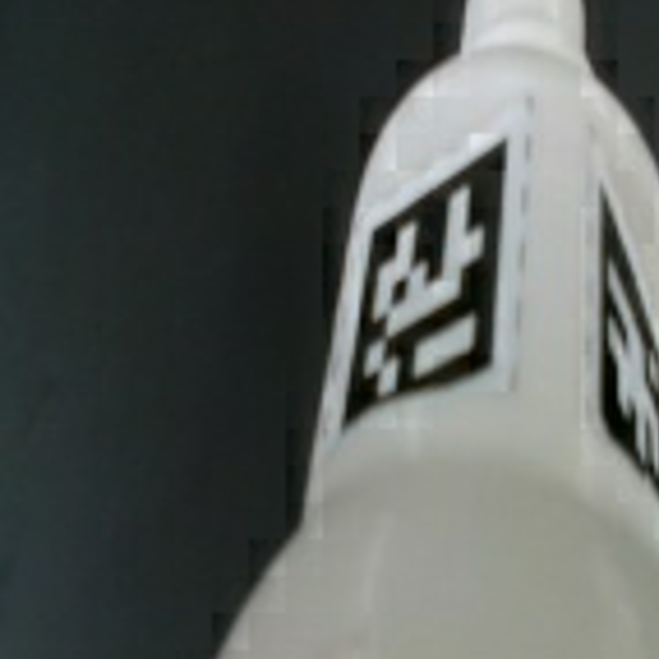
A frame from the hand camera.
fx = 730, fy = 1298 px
How far back from the lens is the spot at column 200, row 306?
1) 0.100 m 2) 0.188 m
2)
Depth reading at the spot at column 57, row 168?
1) 0.109 m 2) 0.191 m
2)
Depth of the spot at column 168, row 564 from the viewer?
1) 0.775 m 2) 0.376 m 3) 0.182 m
3)
depth of the spot at column 255, row 380
1) 0.386 m 2) 0.186 m 3) 0.043 m 4) 0.090 m
2)
How far away from the viewer does the spot at column 103, row 108 sit?
1) 0.096 m 2) 0.192 m 3) 0.024 m 4) 0.048 m
2)
How far from the spot at column 255, row 380 is the spot at column 103, row 108?
1) 0.080 m 2) 0.054 m
2)
Need depth of the spot at column 66, row 76 from the camera.
1) 0.100 m 2) 0.193 m
2)
